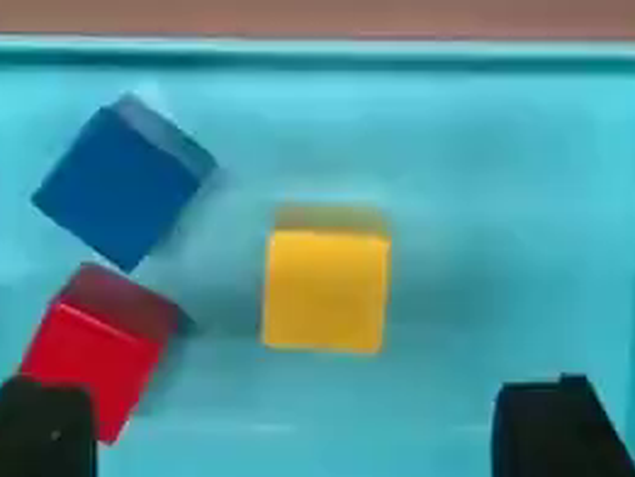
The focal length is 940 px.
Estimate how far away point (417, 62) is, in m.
0.412
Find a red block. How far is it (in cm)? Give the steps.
Pixel: (105, 327)
Edges: (42, 320), (147, 377)
Apparent size = √((147 − 42)² + (377 − 320)²) = 119 px
Real size ≈ 4.7 cm
Depth = focal length × real size / apparent size = 940 × 4.7 / 119 = 37.1 cm
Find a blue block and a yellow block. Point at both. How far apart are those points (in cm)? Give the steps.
Blue block: at (135, 169), depth ≈ 36.6 cm
Yellow block: at (329, 254), depth ≈ 37.6 cm
Gap across the image ≈ 8.3 cm
Depth gap = 37.6 − 36.6 = 1.0 cm
Total distance = √(gap across the image² + depth gap²) = √(8.3² + 1.0²) = 8.4 cm
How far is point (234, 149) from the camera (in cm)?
41.5
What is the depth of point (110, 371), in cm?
37.7
